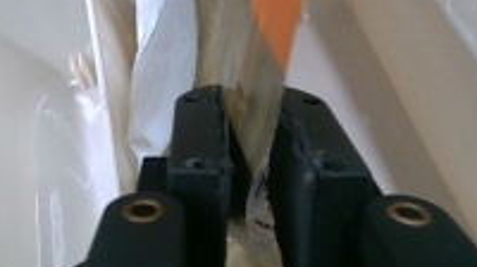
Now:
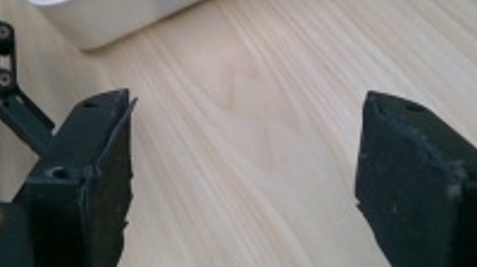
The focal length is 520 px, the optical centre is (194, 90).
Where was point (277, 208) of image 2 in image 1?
out of view
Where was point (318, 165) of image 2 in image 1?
out of view
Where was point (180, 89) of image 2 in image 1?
out of view
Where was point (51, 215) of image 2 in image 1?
on the gripper
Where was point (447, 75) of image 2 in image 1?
out of view
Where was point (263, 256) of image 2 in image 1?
out of view
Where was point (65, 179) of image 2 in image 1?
on the gripper
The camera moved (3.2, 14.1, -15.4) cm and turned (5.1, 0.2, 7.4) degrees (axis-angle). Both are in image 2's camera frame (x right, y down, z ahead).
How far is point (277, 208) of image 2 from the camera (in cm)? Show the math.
Match in image 1: out of view, so can't triangulate
Depth ≈ 22.5 cm
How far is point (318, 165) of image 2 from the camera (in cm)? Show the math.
Match in image 1: out of view, so can't triangulate
Depth ≈ 23.1 cm
